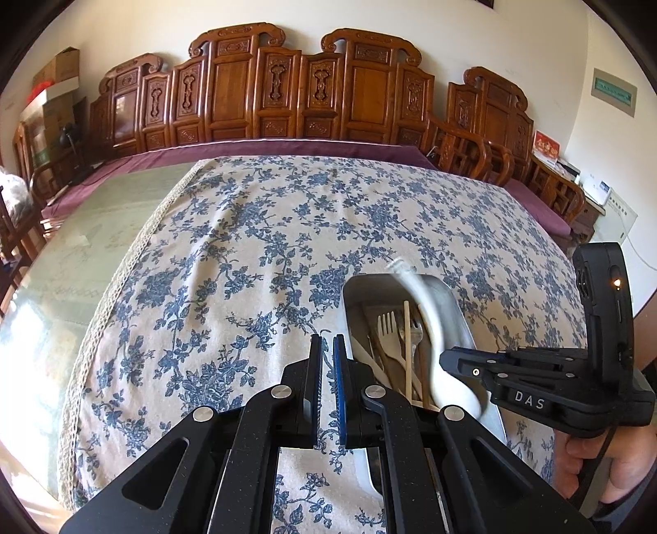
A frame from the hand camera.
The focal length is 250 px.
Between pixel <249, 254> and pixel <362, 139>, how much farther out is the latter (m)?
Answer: 0.805
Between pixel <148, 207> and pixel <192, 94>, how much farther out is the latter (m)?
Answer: 0.505
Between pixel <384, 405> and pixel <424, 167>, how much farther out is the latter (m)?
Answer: 0.894
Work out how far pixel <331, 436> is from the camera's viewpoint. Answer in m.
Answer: 0.189
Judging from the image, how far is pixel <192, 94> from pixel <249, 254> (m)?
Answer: 1.254
